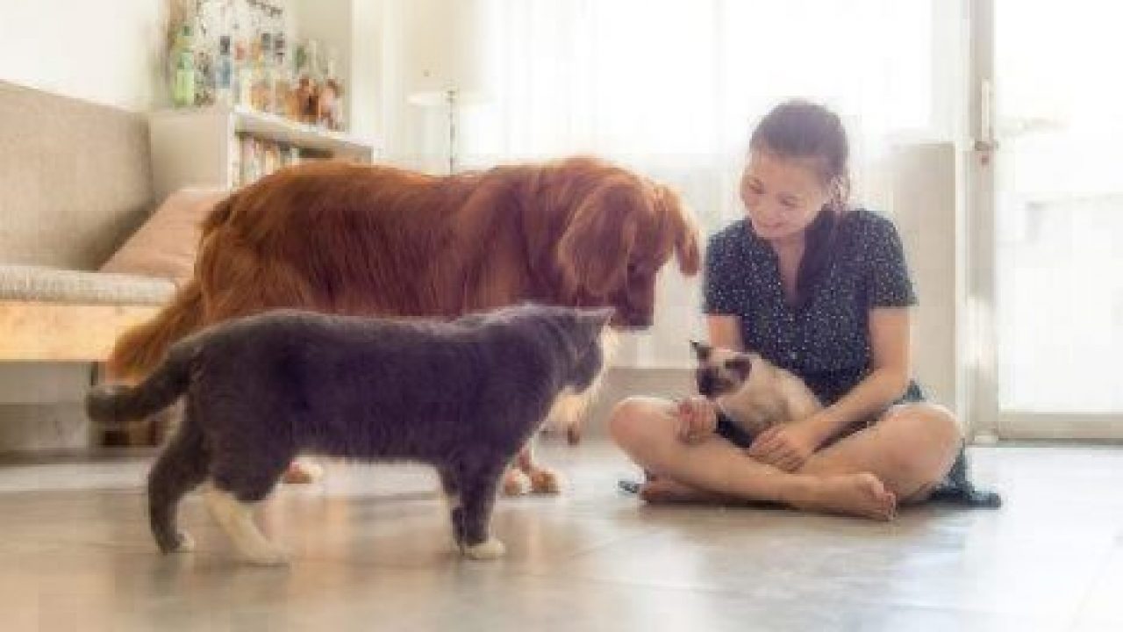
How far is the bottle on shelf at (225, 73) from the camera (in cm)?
391.4
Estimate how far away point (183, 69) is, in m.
3.816
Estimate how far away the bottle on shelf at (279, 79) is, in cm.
418.0
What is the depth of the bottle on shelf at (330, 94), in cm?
427.7
